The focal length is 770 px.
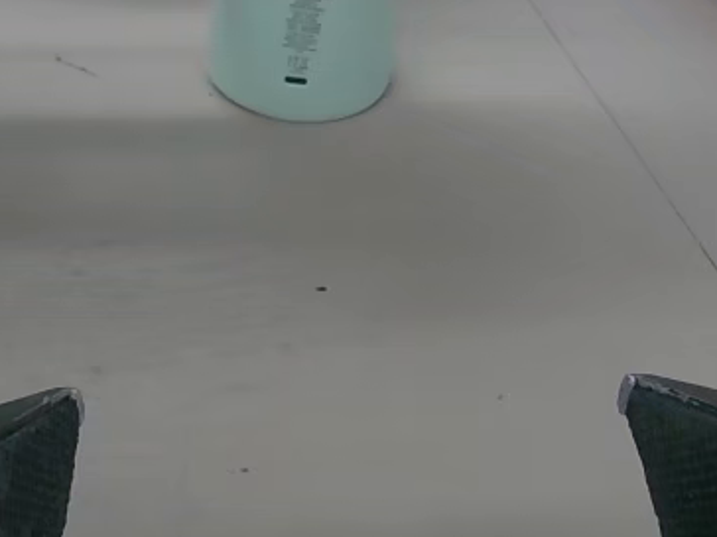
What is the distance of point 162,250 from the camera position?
10.11 inches

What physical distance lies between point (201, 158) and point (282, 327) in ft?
0.304

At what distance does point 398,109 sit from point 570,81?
9.1cm

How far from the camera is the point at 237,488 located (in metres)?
0.194

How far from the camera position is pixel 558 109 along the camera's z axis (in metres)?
0.359

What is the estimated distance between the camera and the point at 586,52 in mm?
405

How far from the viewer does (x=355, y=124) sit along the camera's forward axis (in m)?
0.329

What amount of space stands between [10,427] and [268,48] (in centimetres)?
25.4

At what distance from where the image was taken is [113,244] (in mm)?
256

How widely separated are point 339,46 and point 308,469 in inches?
6.83

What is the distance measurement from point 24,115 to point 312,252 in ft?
0.445

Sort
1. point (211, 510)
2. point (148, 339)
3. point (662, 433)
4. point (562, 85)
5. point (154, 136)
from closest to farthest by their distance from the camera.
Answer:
point (662, 433) → point (211, 510) → point (148, 339) → point (154, 136) → point (562, 85)

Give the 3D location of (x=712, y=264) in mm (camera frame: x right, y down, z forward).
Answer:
(127, -1, 292)

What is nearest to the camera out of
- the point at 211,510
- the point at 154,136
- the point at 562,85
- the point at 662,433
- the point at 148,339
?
the point at 662,433

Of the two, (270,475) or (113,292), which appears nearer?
(270,475)

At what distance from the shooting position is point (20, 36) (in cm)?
34.8

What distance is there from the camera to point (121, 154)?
29.4 cm

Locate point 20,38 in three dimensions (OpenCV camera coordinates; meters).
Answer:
(-0.153, -0.104, 0.347)

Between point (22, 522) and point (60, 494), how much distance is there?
0.044 ft

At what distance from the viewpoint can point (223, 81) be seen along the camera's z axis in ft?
1.082

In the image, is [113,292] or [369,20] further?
[369,20]

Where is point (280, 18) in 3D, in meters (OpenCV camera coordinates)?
(-0.030, -0.094, 0.300)
